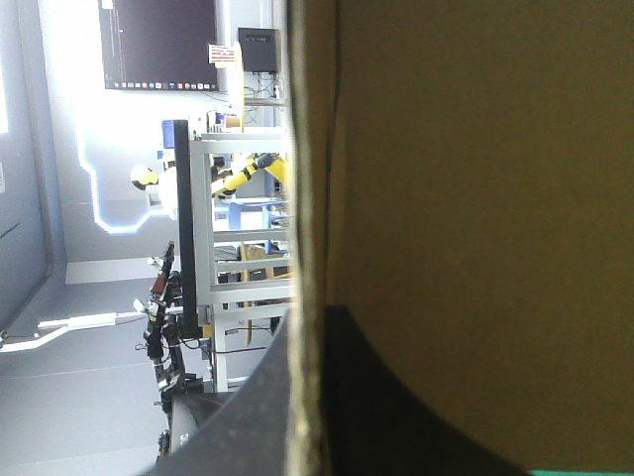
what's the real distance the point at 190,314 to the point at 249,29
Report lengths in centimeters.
490.7 cm
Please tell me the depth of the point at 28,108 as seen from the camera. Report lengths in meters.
5.762 m
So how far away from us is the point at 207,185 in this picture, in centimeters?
175.3 cm
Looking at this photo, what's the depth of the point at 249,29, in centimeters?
597.1 cm
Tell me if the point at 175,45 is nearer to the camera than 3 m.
no
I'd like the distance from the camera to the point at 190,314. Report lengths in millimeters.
1830 mm
